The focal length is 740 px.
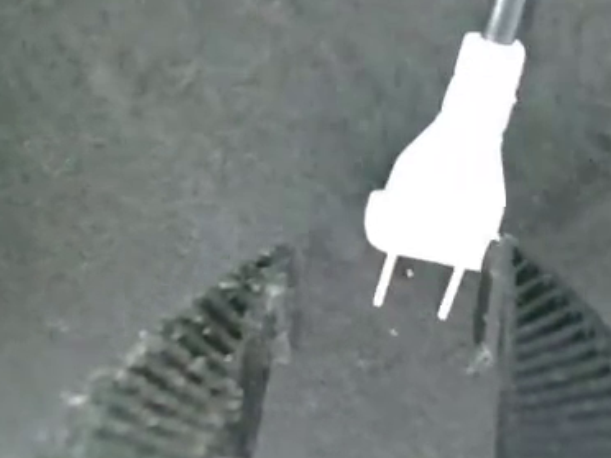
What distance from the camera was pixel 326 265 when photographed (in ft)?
0.469

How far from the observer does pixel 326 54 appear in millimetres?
117

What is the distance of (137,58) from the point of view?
122 millimetres

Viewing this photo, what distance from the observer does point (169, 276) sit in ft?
0.491

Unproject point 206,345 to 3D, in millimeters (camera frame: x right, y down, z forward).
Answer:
(-13, 16, 103)

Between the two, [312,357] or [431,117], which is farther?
[312,357]

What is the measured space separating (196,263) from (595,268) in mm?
76

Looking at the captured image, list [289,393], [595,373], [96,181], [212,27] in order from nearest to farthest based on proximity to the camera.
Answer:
1. [595,373]
2. [212,27]
3. [96,181]
4. [289,393]

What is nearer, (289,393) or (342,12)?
(342,12)

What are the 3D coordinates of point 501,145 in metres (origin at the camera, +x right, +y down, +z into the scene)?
(0.033, -0.014, 0.122)

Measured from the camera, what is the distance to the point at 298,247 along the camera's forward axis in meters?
0.141

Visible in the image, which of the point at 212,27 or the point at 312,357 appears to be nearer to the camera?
the point at 212,27

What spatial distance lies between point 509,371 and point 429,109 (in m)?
0.046

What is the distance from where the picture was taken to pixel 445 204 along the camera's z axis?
12.3cm

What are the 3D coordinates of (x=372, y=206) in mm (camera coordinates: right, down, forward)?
(12, -4, 128)

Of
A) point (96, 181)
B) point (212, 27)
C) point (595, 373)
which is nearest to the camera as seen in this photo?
point (595, 373)

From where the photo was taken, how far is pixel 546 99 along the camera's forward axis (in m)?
0.116

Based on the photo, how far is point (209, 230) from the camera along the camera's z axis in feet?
0.464

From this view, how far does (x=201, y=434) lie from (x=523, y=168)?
0.069m

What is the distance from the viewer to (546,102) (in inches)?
4.59

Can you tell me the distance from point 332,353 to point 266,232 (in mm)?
33

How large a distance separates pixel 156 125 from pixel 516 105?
61 mm
